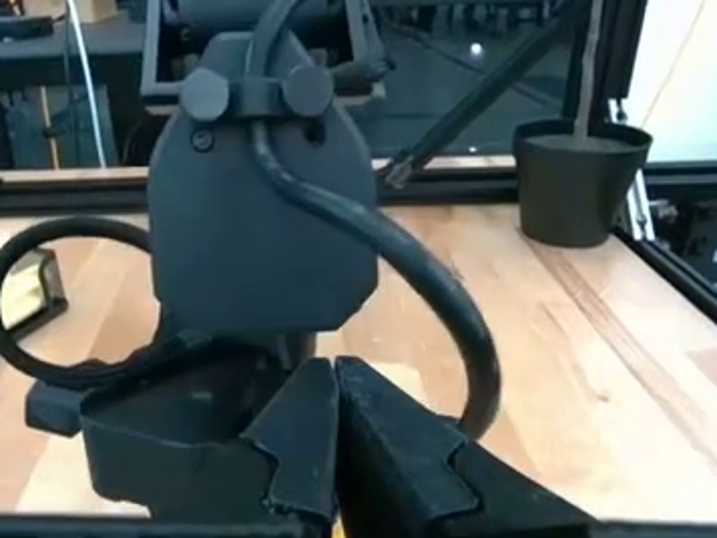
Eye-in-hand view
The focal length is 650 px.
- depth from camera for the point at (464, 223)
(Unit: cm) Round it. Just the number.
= 70
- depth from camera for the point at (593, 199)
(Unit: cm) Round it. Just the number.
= 62
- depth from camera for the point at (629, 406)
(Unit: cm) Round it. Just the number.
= 43
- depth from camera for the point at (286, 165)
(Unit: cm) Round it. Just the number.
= 17
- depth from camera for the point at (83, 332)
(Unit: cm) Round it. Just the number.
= 48
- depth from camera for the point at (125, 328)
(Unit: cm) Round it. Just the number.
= 49
